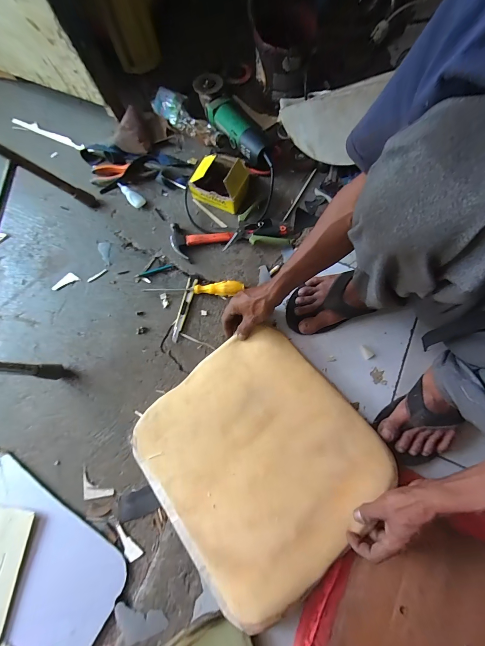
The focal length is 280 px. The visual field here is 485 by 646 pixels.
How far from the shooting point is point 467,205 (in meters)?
0.16

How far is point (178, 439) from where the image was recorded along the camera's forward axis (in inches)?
20.95

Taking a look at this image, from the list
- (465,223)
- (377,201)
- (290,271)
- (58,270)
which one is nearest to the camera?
(465,223)

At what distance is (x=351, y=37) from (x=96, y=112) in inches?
28.16

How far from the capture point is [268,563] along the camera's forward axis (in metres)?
0.44

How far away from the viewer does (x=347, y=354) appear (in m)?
0.56

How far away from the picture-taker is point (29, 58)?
62.9 cm

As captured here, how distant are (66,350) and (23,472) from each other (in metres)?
0.23

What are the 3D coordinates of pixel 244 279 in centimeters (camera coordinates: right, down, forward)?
(0.6, -9.9, 62.8)

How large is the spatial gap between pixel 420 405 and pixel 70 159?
951 millimetres

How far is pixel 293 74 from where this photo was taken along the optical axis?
632 mm

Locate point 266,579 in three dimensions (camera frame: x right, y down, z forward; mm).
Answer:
(37, 382, 433)

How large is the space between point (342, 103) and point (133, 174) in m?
0.52

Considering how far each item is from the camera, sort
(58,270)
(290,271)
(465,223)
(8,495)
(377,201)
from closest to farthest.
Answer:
(465,223) → (377,201) → (290,271) → (8,495) → (58,270)

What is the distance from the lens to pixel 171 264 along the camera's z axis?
0.64 metres

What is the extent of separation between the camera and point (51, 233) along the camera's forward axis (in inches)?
26.28

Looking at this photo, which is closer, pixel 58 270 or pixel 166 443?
pixel 166 443

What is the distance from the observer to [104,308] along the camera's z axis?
2.035 ft

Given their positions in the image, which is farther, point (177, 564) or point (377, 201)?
point (177, 564)

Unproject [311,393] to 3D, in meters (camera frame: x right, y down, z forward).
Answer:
(0.130, 0.130, 0.526)

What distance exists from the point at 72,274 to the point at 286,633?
0.79m

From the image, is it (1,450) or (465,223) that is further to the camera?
(1,450)

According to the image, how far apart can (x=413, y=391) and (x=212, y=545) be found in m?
0.43
